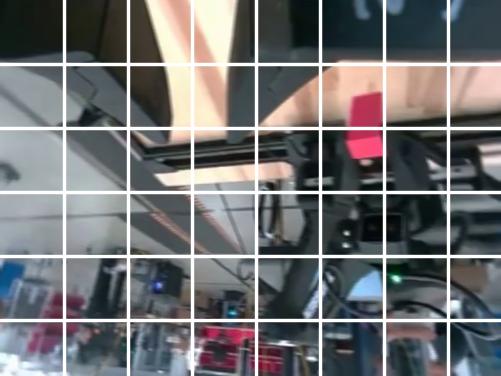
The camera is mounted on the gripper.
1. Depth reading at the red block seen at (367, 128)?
Around 307 millimetres.
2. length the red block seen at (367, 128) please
Around 62 millimetres.
